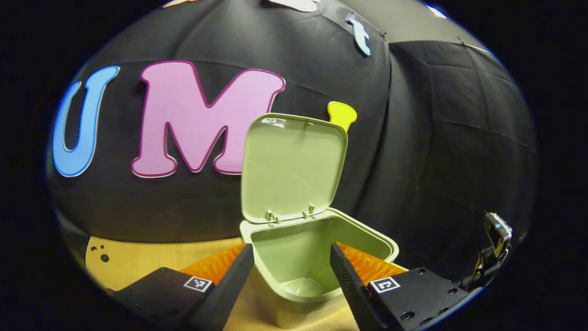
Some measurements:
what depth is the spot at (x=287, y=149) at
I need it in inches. Maybe 9.6 inches.
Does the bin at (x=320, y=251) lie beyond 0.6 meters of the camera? No.
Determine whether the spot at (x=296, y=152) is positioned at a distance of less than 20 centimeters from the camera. No.
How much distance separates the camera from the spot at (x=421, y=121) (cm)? The depth is 56.3 centimeters.
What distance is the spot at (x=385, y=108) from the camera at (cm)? Estimated at 67.0 centimeters.
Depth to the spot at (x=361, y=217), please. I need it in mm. Maybe 763 millimeters.
